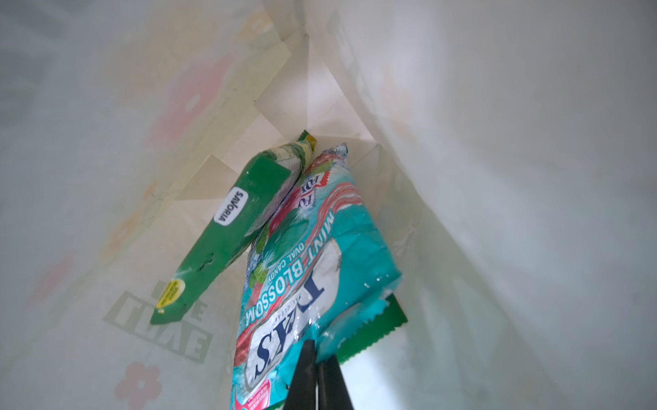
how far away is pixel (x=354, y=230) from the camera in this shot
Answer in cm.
About 10.5 cm from the camera.
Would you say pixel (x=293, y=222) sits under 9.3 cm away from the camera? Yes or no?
No
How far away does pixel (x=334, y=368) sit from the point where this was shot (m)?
It's about 0.073 m away.
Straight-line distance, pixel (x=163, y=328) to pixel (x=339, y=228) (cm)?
roughly 16.7 cm
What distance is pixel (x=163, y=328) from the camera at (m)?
Roughly 0.181 m from the viewpoint.
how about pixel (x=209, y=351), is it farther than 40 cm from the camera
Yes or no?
No
